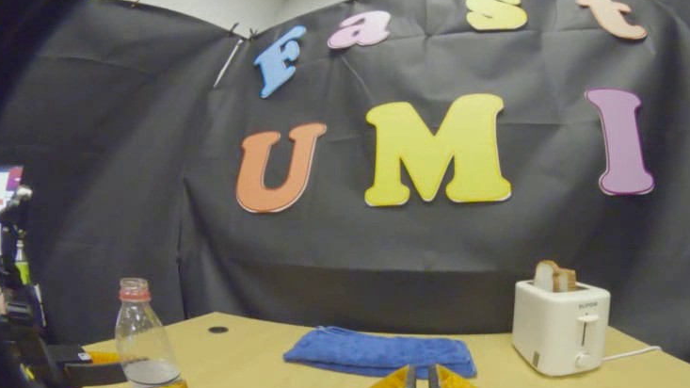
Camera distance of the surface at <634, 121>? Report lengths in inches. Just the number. 16.9
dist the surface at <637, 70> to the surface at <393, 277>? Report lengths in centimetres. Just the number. 86.8
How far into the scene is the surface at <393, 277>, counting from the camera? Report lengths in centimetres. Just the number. 66.6
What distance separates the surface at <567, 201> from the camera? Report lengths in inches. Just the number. 20.1
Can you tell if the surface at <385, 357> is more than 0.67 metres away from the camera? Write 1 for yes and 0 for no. 0
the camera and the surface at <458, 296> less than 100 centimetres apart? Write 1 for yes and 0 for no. 1
